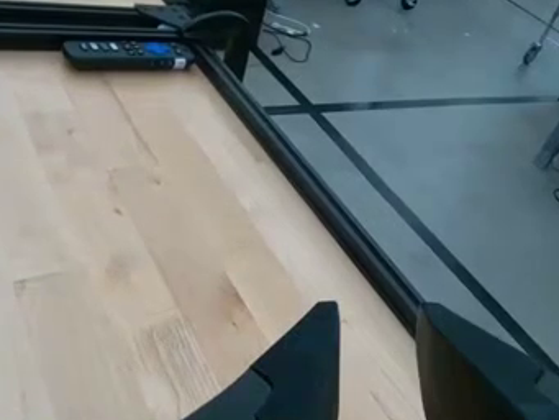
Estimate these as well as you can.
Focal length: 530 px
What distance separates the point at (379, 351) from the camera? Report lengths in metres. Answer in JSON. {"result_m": 0.394}
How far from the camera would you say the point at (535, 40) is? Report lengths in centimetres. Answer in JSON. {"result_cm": 428.6}
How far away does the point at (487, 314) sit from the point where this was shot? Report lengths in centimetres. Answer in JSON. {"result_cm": 169.9}
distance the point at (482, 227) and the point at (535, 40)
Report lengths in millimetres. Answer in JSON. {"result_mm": 2979}
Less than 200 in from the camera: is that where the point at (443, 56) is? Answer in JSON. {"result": true}
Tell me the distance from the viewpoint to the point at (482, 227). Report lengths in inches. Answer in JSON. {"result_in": 81.8}
